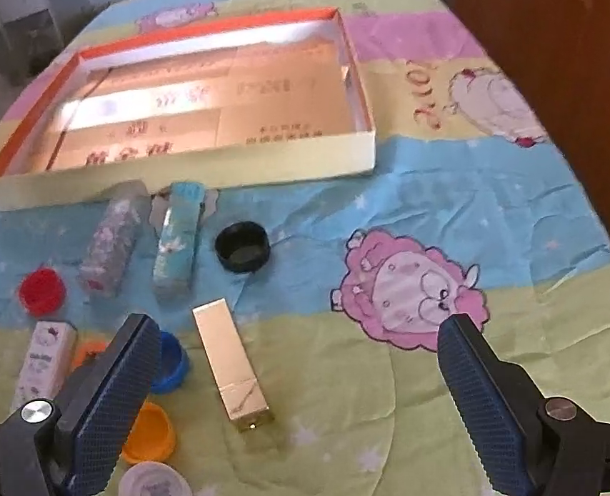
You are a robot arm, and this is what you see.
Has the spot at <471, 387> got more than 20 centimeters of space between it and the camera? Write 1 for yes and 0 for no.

0

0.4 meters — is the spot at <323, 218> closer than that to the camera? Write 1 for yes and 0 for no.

1

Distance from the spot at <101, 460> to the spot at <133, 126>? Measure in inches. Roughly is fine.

Roughly 13 inches.

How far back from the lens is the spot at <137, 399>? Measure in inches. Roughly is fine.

Roughly 4 inches.

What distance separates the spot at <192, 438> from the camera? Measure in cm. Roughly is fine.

Roughly 18 centimeters.

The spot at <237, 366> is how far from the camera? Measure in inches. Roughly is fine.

Roughly 7 inches.

